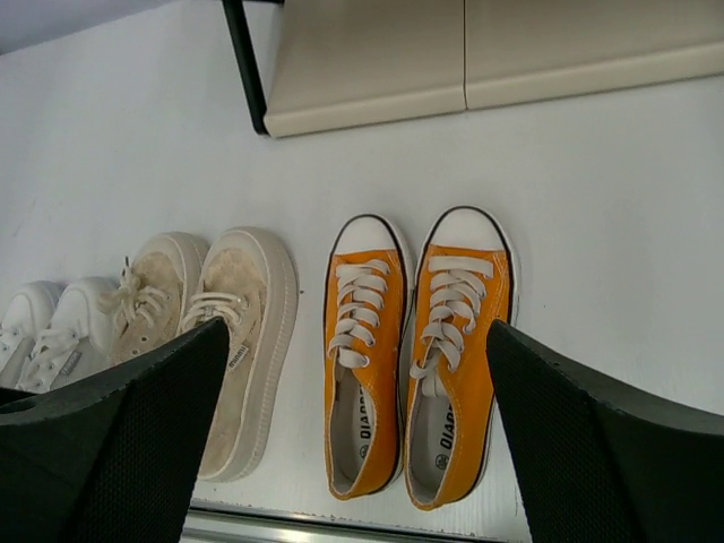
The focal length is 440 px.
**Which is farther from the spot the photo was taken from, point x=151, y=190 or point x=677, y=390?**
point x=151, y=190

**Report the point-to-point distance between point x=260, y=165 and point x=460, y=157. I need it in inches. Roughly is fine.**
approximately 9 inches

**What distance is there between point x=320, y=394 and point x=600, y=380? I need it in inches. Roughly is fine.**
approximately 14 inches

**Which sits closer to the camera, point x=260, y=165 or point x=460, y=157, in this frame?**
point x=460, y=157

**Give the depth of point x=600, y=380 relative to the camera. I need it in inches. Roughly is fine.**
approximately 4 inches

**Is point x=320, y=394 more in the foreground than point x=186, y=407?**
no

